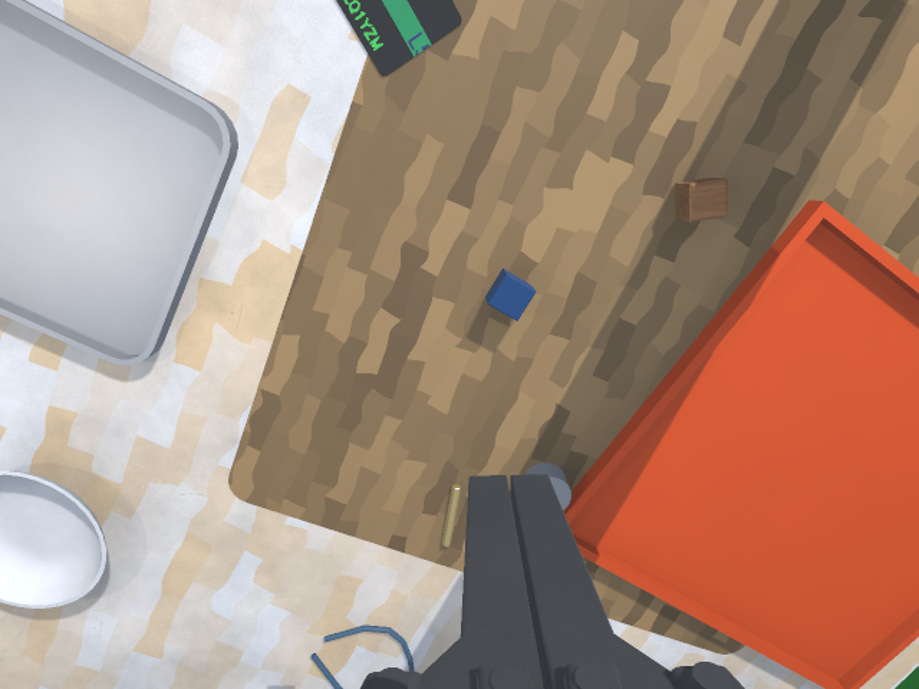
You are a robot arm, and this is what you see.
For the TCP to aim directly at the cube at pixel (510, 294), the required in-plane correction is 0.7 inches right and 0.9 inches up.
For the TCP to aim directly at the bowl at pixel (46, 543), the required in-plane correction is 12.3 inches left and 6.4 inches down.
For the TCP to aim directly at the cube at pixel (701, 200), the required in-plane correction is 5.0 inches right and 3.1 inches up.
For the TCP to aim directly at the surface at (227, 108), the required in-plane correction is 5.7 inches left and 5.1 inches up.
